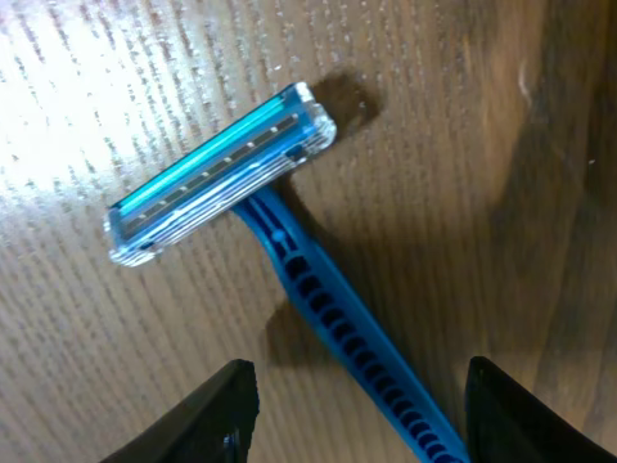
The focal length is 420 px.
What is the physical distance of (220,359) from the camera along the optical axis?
0.11 meters

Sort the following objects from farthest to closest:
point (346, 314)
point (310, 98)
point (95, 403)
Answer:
point (95, 403)
point (346, 314)
point (310, 98)

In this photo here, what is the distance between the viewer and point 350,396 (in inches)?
4.35

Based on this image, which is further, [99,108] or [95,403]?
[95,403]

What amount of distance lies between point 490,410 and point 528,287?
3.9cm

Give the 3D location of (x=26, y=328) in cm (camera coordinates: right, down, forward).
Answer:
(-6.7, 2.3, 10.5)

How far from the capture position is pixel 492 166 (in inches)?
3.32

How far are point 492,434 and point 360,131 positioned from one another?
0.06m

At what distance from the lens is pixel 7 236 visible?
96 mm

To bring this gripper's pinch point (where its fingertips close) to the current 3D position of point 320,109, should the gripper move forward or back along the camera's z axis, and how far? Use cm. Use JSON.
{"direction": "back", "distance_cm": 2.8}

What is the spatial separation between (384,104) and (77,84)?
2.29 inches

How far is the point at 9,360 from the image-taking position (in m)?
0.11

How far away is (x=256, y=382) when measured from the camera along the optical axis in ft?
0.28

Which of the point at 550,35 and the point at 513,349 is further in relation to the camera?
the point at 513,349

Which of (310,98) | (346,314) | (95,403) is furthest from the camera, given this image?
(95,403)

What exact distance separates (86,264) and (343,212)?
2.30 inches

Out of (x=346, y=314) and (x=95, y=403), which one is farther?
(x=95, y=403)

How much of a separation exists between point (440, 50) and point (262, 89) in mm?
34

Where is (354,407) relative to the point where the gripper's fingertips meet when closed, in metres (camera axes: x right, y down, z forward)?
(0.004, 0.014, 0.017)

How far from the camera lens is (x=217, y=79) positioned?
8.1cm

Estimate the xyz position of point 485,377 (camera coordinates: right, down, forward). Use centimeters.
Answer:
(3.3, 2.7, 7.4)

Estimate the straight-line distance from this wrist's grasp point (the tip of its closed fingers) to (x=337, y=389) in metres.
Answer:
0.02

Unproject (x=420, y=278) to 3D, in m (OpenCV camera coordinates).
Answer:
(0.026, 0.011, 0.096)

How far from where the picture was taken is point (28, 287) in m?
0.10

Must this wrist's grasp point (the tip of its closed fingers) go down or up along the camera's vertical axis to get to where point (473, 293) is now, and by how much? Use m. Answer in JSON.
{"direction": "up", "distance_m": 0.019}

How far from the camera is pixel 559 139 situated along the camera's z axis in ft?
0.27
